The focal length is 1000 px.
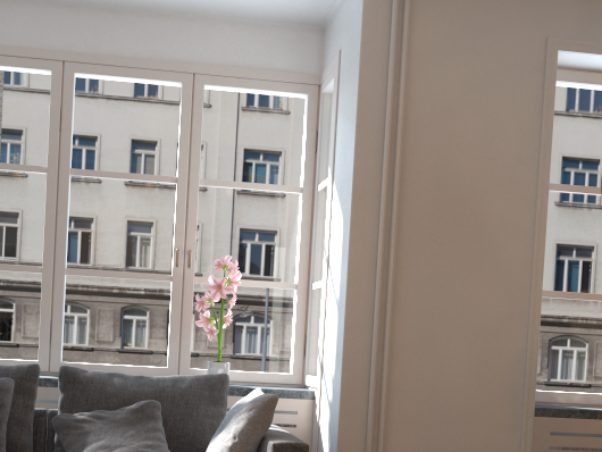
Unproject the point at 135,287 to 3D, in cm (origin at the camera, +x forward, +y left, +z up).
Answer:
(5900, 972, -361)

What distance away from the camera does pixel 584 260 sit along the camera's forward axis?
51.2 metres

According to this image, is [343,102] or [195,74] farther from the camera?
[195,74]

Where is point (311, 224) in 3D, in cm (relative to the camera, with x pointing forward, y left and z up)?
(562, -6, 1)

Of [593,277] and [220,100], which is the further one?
[220,100]

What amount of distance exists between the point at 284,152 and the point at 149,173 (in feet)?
26.4

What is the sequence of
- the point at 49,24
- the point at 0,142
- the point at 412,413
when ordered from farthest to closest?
the point at 0,142
the point at 49,24
the point at 412,413

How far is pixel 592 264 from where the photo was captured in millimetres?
51135

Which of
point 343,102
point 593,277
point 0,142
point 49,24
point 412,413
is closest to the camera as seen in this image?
point 412,413

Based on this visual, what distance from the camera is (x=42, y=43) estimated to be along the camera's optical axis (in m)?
5.47

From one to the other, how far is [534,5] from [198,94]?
179 cm

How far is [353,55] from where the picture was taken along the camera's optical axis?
16.1 ft

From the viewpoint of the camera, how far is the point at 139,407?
4.59 m

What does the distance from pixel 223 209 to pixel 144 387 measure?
54.8 metres

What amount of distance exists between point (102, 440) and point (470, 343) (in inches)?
69.3

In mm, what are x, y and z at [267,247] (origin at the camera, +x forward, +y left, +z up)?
(58799, 1949, -1237)

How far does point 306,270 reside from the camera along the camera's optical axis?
558 centimetres

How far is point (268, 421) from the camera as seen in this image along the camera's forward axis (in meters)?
4.16

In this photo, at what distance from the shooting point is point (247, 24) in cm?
567

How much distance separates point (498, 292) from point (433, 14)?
1.31 meters

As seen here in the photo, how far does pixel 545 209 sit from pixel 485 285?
1.50 ft

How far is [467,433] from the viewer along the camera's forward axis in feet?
15.3
